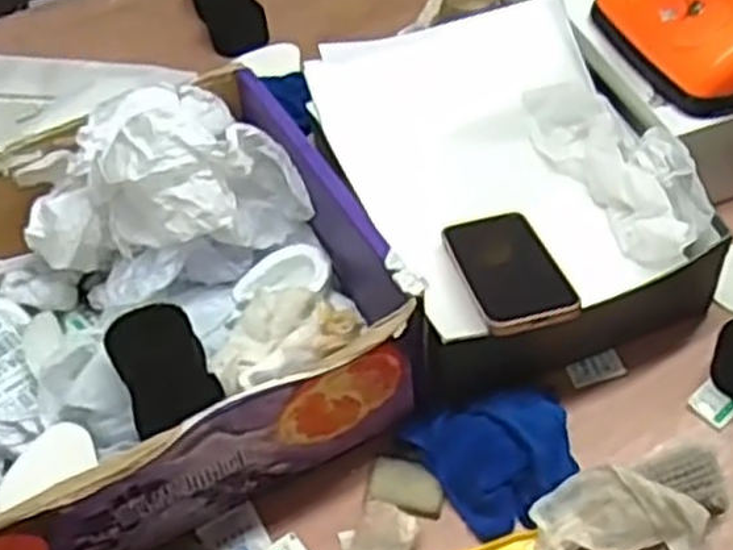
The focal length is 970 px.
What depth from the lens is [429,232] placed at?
31.83 inches

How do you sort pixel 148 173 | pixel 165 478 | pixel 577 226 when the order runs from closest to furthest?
pixel 165 478 → pixel 148 173 → pixel 577 226

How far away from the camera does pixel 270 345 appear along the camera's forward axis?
0.74 metres

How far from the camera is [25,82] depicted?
1074 millimetres

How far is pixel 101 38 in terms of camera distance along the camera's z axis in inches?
44.22

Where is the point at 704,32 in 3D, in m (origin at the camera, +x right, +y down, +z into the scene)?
(0.282, -0.203, 0.801)

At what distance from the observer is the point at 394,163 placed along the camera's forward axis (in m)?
0.84

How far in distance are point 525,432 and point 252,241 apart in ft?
0.89

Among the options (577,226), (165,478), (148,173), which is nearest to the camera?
(165,478)

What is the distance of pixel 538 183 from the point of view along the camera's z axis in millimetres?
823

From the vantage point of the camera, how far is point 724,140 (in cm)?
87.7

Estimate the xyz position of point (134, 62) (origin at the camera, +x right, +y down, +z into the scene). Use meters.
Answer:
(-0.248, -0.228, 1.089)

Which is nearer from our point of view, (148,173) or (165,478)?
(165,478)

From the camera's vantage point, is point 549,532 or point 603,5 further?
point 603,5

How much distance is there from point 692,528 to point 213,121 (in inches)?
19.81

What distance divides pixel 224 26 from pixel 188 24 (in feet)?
0.14

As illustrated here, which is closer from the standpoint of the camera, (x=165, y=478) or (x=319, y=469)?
(x=165, y=478)

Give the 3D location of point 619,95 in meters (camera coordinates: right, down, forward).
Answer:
(0.223, -0.159, 0.852)

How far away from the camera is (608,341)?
787 mm

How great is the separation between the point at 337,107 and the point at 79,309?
0.28 meters

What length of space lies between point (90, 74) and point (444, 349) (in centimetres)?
55.2

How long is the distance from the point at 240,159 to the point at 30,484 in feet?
0.93

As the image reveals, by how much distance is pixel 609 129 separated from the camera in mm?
831
